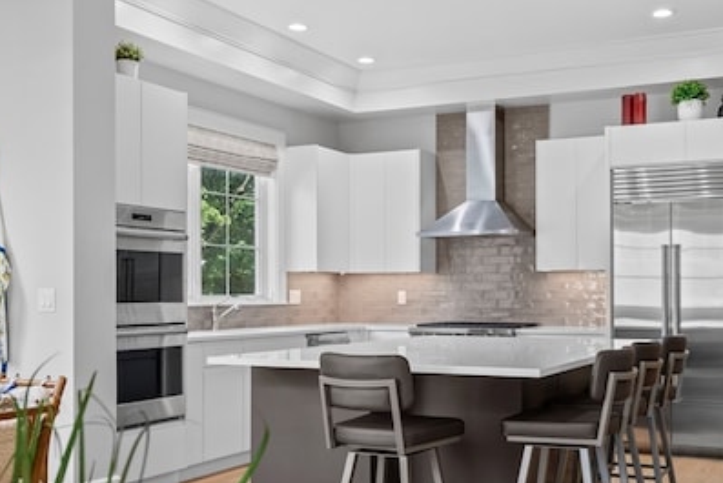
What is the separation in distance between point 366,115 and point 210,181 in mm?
1654

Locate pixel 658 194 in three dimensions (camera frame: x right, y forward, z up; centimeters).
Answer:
(204, 633, 33)

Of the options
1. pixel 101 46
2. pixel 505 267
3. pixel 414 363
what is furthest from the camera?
pixel 505 267

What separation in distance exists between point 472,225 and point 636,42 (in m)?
1.77

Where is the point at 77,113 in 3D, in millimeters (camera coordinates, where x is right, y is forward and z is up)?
(-1331, 4623, 595)

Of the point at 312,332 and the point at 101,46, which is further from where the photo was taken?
the point at 312,332

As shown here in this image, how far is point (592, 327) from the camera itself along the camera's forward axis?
7068 millimetres

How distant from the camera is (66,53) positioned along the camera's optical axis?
4637 mm

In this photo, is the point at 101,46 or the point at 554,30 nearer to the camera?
the point at 101,46

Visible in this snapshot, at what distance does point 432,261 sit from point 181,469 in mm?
2944

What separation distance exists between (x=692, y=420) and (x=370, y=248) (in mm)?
2937

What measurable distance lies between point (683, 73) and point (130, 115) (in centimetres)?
375

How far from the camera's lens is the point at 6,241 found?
186 inches

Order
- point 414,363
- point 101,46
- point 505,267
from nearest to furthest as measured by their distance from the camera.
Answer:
point 414,363 < point 101,46 < point 505,267

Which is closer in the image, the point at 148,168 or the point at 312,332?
the point at 148,168

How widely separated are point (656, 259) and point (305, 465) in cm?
326

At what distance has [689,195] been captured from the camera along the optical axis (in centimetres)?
623

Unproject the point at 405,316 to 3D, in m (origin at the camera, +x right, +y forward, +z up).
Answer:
(0.37, 7.95, -0.63)

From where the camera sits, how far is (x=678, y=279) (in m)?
6.22

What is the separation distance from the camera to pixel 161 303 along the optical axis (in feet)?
17.6

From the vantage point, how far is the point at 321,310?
805cm

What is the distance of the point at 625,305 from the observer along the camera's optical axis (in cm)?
640

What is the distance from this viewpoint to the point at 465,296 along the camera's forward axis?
7.70 metres
